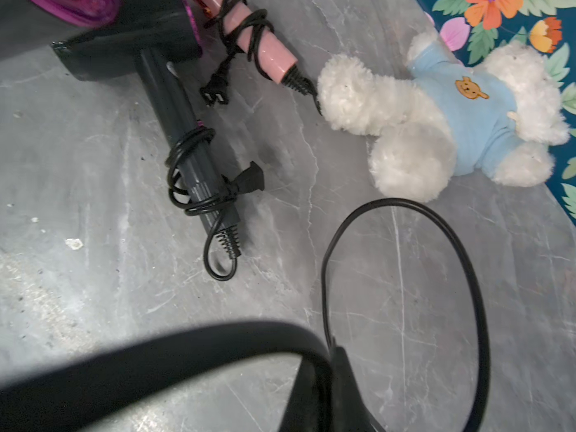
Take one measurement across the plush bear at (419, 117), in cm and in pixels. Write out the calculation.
Real size ≈ 26.3 cm
Opposite edges: (341, 129), (560, 96)
Apparent size = √((560 − 341)² + (129 − 96)²) = 221 px
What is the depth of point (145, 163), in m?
0.279
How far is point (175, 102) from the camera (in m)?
0.255
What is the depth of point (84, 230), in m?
0.256
